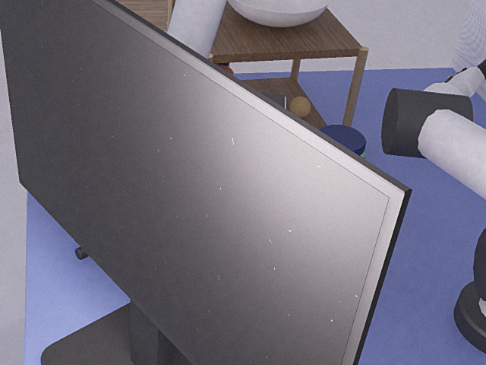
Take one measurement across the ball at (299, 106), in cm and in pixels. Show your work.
Physical size ≈ 4.0 cm
Edge pixels: (292, 101), (309, 112)
Apparent size = sqrt((309 - 292)^2 + (112 - 101)^2) = 20 px
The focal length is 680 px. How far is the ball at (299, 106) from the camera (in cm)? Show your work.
Distance from the camera = focal length * physical size / apparent size = 680 * 4.0 / 20 = 136.0 cm
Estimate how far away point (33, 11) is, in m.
0.703
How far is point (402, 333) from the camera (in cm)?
95.6
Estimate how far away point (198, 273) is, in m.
0.631
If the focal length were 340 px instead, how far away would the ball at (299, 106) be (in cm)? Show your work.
Distance from the camera = focal length * physical size / apparent size = 340 * 4.0 / 20 = 68.0 cm
